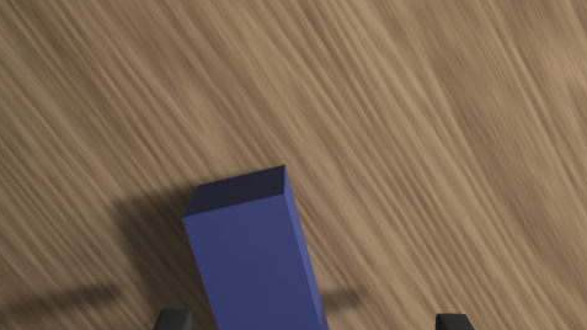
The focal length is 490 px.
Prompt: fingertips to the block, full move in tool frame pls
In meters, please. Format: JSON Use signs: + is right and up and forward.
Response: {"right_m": -0.020, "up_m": 0.023, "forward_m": -0.001}

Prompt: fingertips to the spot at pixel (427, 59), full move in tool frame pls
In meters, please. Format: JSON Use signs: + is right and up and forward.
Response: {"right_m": 0.041, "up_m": 0.088, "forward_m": 0.025}

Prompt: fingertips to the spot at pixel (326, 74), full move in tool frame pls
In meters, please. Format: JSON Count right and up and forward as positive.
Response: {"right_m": 0.005, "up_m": 0.083, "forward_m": 0.025}

